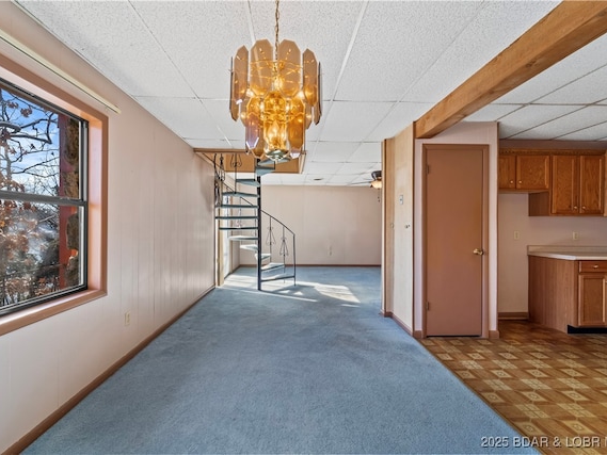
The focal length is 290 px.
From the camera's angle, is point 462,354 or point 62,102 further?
point 462,354

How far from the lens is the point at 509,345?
3094 mm

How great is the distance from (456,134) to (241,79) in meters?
2.66

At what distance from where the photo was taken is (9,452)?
1.44 meters

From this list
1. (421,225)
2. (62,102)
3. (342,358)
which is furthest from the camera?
(421,225)

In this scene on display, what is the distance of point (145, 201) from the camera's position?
2.84 meters

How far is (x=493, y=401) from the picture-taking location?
82.6 inches

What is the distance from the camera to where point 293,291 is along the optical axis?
5.39 metres

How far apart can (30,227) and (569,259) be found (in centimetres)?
501

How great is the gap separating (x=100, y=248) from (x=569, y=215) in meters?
5.17

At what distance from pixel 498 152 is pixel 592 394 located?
2484 millimetres

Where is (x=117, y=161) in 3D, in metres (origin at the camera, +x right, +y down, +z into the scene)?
(-1.55, -0.55, 2.36)

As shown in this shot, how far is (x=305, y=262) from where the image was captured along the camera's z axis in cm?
846

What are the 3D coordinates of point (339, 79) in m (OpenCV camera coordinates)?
(0.28, -1.14, 2.25)

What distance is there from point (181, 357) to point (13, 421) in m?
1.23

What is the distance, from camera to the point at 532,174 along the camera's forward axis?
12.2 feet

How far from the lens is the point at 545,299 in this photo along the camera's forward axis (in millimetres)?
3759

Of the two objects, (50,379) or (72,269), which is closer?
(50,379)

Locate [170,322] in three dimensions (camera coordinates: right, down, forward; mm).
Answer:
(-1602, 1138, 3421)

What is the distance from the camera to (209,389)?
2.11 metres

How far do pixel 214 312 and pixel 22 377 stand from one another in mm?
2530

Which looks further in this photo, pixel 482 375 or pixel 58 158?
pixel 482 375

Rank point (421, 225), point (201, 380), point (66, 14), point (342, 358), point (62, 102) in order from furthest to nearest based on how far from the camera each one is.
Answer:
point (421, 225) > point (342, 358) > point (201, 380) > point (62, 102) > point (66, 14)
